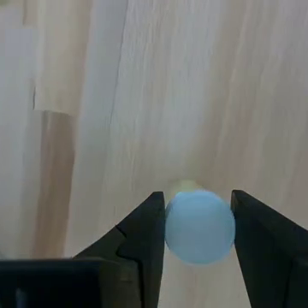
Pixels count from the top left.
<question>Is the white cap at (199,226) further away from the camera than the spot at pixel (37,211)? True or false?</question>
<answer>false</answer>
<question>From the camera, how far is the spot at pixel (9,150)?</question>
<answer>23.1 centimeters</answer>
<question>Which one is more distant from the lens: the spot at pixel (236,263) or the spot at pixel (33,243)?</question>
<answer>the spot at pixel (33,243)</answer>
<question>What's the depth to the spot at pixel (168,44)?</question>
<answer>15.3 centimeters</answer>
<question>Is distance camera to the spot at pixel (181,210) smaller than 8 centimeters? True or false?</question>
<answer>false</answer>
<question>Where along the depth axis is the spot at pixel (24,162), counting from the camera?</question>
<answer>23.0 centimeters</answer>
